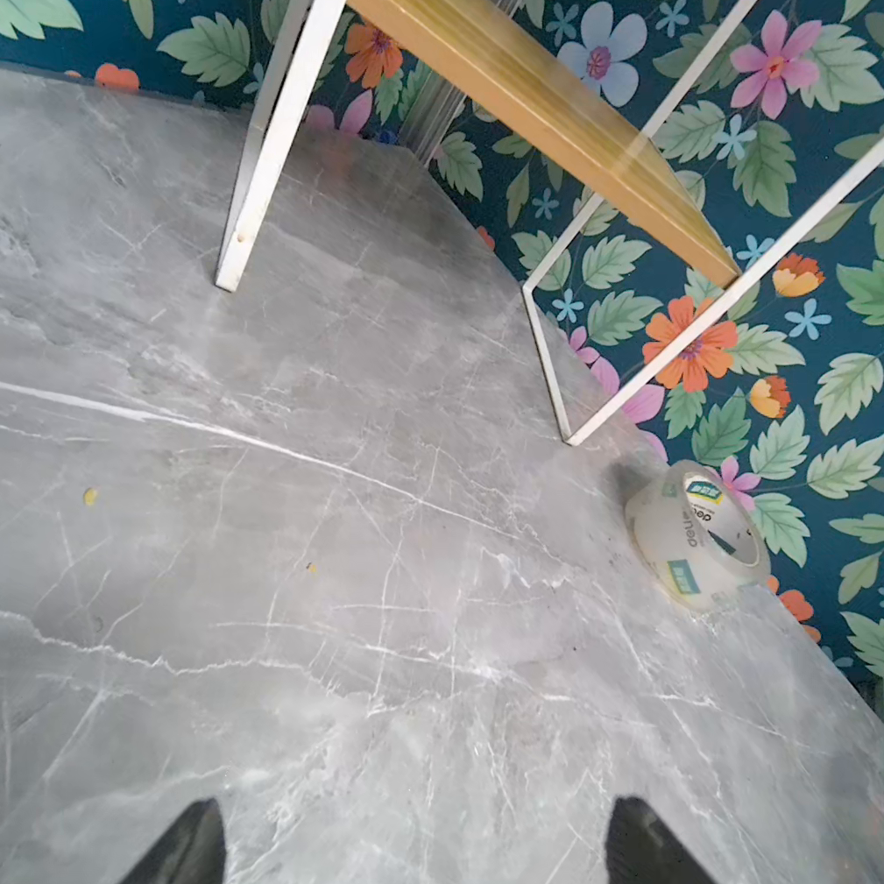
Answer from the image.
Input: In this wrist-cam shot, is the white tape roll at (693, 529) on the left or the right side of the fingers?
[A] right [B] left
Output: [A]
Input: find the forward offset of the white tape roll at (693, 529) from the fingertips along the gripper's axis
[A] 65.0 centimeters [B] 30.2 centimeters
Output: [B]
